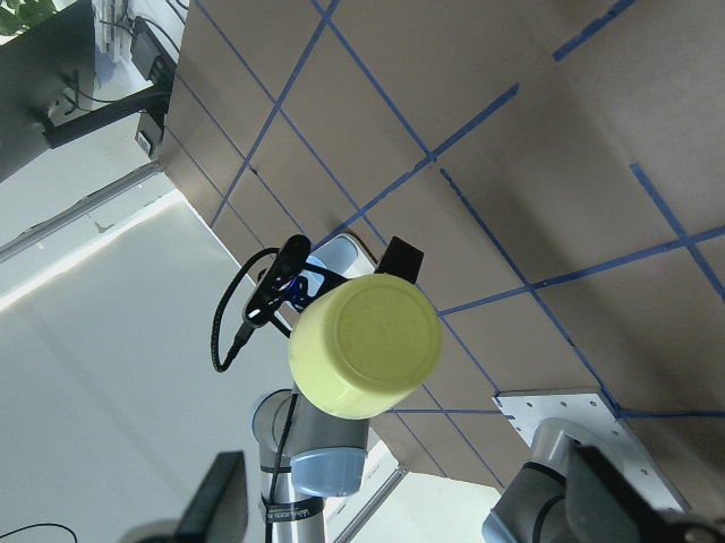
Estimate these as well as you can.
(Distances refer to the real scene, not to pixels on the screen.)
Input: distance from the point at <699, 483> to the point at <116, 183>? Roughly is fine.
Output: About 148 cm.
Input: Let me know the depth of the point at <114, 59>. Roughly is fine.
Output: About 145 cm.
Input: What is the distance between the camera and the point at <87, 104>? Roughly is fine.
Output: About 129 cm.
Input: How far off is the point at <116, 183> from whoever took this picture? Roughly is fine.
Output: About 146 cm.
